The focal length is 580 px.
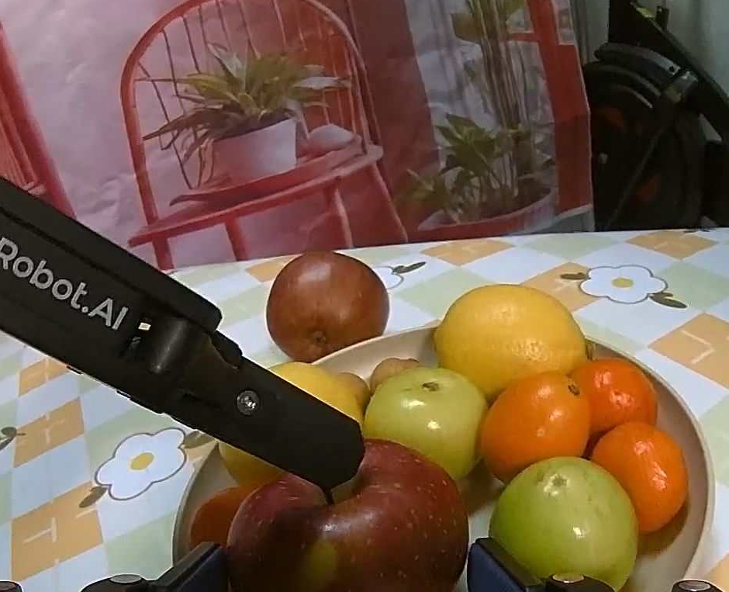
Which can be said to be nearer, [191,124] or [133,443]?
[133,443]

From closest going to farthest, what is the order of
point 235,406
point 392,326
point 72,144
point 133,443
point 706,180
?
point 235,406 < point 133,443 < point 392,326 < point 72,144 < point 706,180

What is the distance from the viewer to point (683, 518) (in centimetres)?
15.3

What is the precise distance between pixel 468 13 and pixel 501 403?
1.01m

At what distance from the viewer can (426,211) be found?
1.10m

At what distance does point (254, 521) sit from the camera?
124 millimetres

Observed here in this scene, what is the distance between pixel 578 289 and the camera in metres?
0.34

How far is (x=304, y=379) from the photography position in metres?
0.21

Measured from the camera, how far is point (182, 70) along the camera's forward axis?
32.83 inches

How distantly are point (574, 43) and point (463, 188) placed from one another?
42.5 cm

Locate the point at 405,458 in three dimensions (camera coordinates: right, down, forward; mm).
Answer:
(10, 39, 136)

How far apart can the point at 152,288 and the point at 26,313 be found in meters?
0.02

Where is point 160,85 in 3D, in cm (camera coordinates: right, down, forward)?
(-30.9, -34.0, 82.8)

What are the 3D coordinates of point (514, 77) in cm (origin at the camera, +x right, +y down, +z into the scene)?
(29.5, -44.8, 107.9)

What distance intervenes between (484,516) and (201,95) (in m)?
0.83

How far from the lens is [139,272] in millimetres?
80

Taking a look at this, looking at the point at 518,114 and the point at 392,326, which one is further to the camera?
the point at 518,114

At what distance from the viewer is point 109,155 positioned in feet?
2.71

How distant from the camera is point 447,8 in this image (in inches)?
38.69

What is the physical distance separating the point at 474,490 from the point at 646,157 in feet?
3.82

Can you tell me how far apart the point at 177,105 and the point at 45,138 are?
0.21m

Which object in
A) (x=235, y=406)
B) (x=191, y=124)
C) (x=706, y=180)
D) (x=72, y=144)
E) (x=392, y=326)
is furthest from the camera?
(x=706, y=180)

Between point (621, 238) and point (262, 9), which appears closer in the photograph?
point (621, 238)
